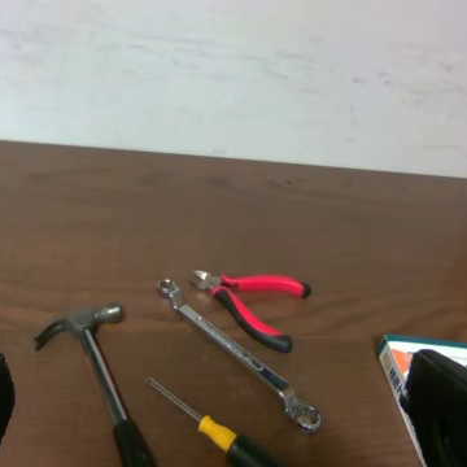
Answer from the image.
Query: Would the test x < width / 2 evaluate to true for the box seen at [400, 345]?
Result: no
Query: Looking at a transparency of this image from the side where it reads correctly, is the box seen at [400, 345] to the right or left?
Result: right
